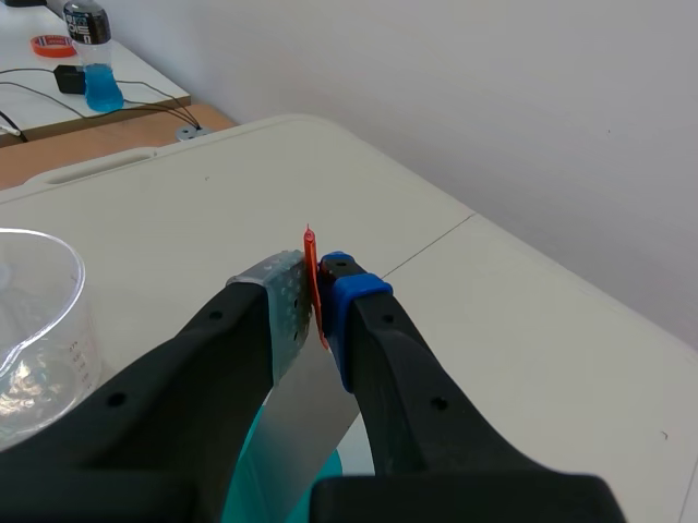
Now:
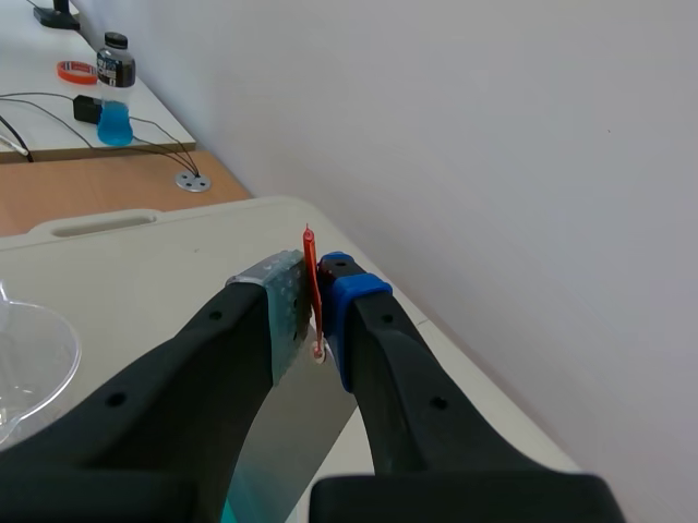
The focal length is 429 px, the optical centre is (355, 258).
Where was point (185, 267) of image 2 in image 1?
[198, 196]
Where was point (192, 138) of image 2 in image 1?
[185, 92]
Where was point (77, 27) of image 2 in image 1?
[44, 3]
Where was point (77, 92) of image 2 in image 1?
[57, 63]
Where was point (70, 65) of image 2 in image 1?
[44, 40]
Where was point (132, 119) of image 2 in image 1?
[119, 82]
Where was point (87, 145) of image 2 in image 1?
[79, 116]
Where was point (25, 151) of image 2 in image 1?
[17, 132]
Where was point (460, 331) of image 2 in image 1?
[509, 230]
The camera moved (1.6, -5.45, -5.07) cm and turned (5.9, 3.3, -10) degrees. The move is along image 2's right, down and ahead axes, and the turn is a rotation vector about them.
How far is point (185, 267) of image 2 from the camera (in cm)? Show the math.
Match in image 1: (198, 196)
Lens distortion: small
With the camera's turn undone = (198, 196) rotated by (-5.9, -3.3, 10) degrees = (181, 211)
Shift in y = 211 - 267 = -56 px
Pixels from centre = 211 - 258 = -47 px
Depth = (focal length * move down - pixels from centre * move ahead) / shift = (429 * (-5.45) - (-47) * (-5.07)) / (-56) = (-2338.05 - 238.29) / (-56) = -2576.34 / (-56) = 46.0 cm
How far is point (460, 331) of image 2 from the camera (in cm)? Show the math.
Match in image 1: (509, 230)
Lens distortion: small
With the camera's turn undone = (509, 230) rotated by (-5.9, -3.3, 10) degrees = (481, 299)
Shift in y = 299 - 331 = -32 px
Pixels from centre = 299 - 258 = 41 px
Depth = (focal length * move down - pixels from centre * move ahead) / shift = (429 * (-5.45) - 41 * (-5.07)) / (-32) = (-2338.05 - (-207.87)) / (-32) = -2130.18 / (-32) = 66.6 cm
